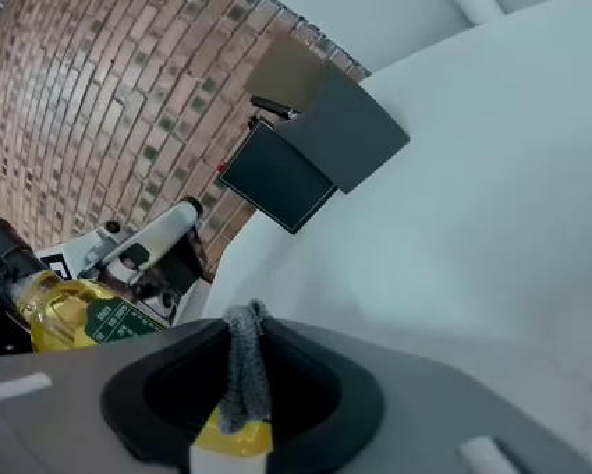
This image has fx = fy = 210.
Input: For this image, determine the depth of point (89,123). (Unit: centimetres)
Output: ~41.0 centimetres
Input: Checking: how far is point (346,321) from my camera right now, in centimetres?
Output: ~12.9 centimetres
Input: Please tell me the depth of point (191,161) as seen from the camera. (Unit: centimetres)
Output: ~53.2 centimetres
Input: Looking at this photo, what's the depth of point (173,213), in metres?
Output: ~0.152 metres
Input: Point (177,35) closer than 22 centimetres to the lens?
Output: no
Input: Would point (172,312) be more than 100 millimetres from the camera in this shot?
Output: yes
